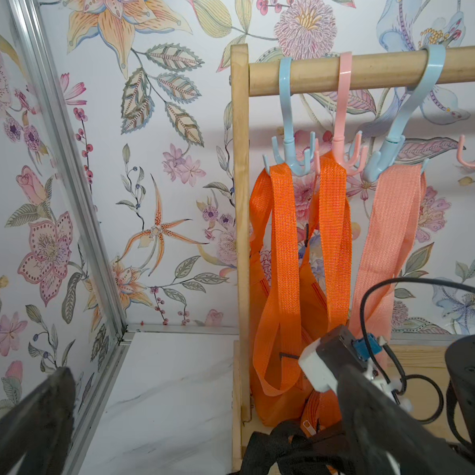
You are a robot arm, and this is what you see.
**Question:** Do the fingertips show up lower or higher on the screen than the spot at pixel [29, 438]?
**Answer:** Higher.

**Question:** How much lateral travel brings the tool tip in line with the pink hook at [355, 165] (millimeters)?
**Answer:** 162 millimeters to the right.

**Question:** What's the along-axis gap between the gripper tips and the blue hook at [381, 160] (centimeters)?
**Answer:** ~23.8 centimeters.

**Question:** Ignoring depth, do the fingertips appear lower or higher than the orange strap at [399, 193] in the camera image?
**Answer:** Lower.

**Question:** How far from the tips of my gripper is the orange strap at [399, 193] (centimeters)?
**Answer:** ~29.6 centimeters.

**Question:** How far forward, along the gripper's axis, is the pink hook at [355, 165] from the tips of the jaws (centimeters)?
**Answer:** ~23.0 centimeters.

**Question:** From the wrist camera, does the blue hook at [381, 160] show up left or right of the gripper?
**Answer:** Right.

